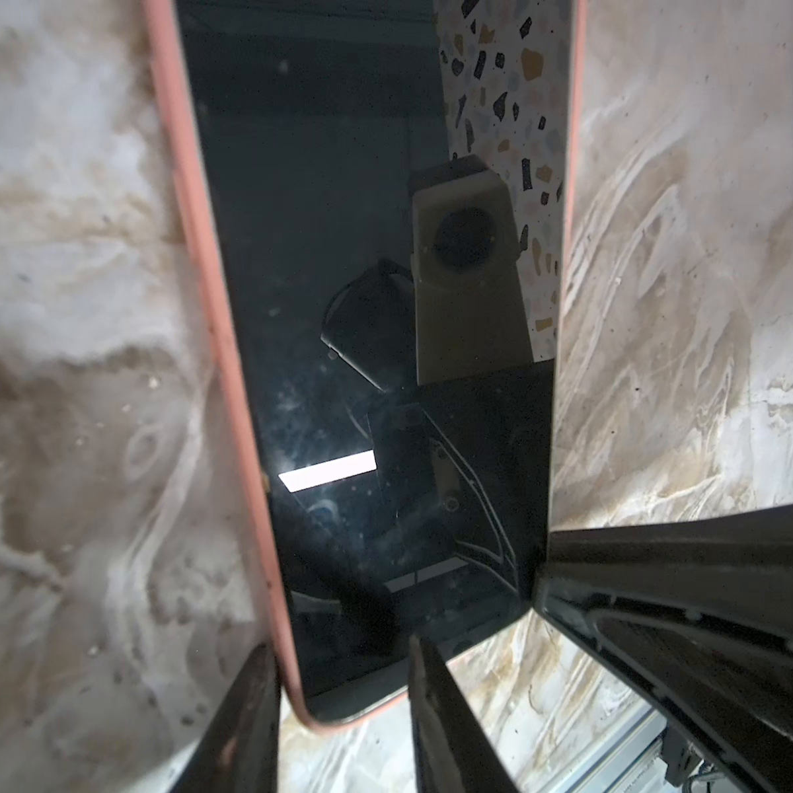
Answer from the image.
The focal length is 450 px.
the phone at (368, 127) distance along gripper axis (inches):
1.0
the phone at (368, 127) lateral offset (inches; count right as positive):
+0.2
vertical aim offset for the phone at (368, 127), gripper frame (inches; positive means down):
-3.7
